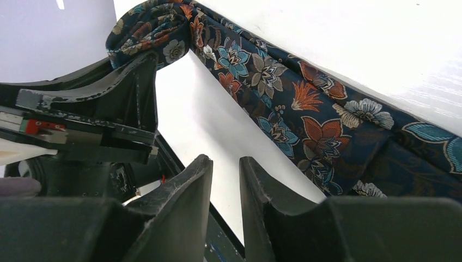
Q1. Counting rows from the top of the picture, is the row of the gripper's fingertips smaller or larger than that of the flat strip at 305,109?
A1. larger

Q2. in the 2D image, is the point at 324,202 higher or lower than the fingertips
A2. lower

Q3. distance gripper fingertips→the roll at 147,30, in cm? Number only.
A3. 14.2

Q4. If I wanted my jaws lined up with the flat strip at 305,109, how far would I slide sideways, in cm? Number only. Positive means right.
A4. 4.7

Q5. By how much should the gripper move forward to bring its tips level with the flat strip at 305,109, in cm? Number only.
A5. 1.5

